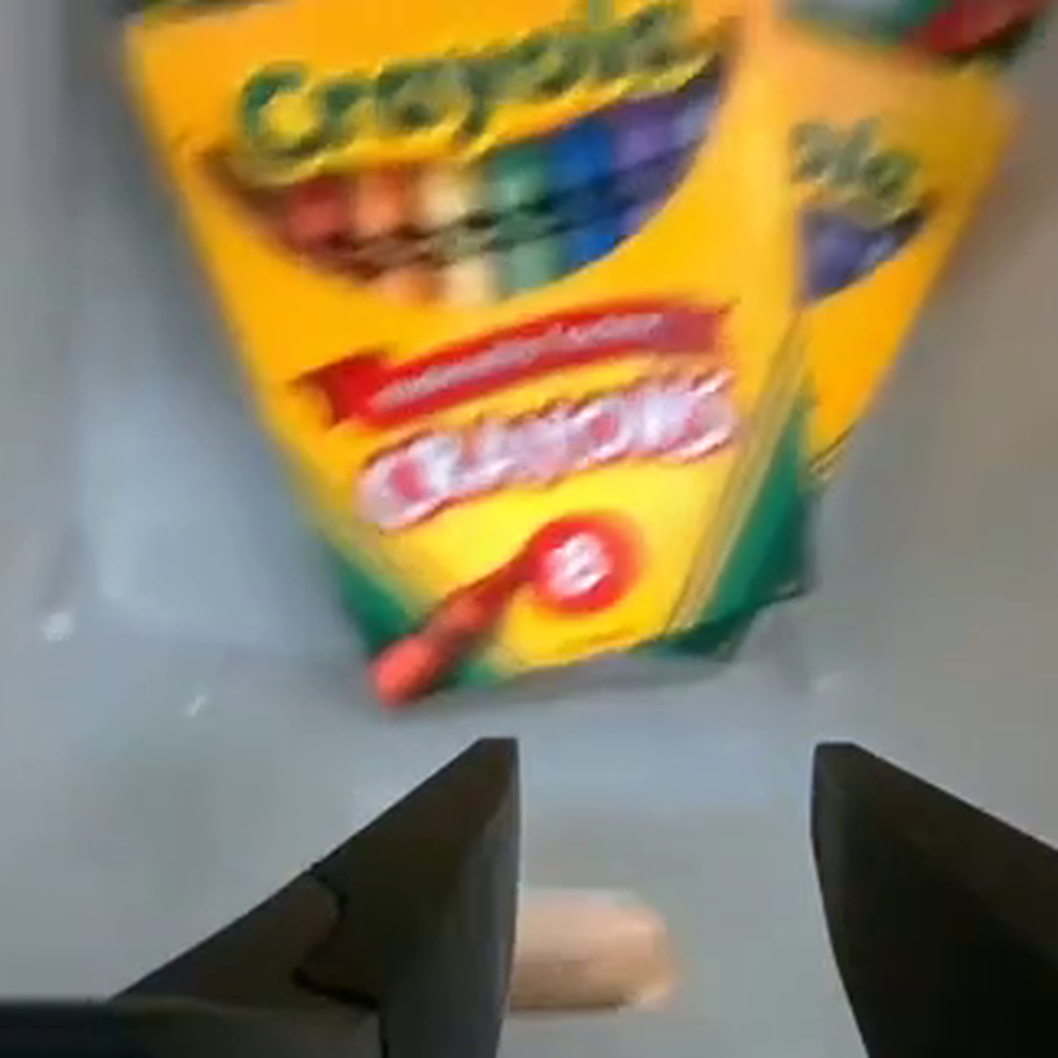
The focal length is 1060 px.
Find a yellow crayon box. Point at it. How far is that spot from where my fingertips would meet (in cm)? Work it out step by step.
Where the fingertips would meet: pixel (669, 782), depth ≈ 11.0 cm
Yellow crayon box: pixel (478, 174), depth ≈ 12.3 cm
Ahead = object depth - fingertip depth = 12.3 - 11.0 = 1.3 cm
Right of the fingertips ≈ -2.1 cm
Down from the fingertips ≈ -6.9 cm
Total distance = √(ahead² + right² + down²) = √(1.3² + (-2.1)² + (-6.9)²) = 7.3 cm
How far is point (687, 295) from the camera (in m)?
0.137
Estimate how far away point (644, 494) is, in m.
0.150
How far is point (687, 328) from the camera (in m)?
0.139
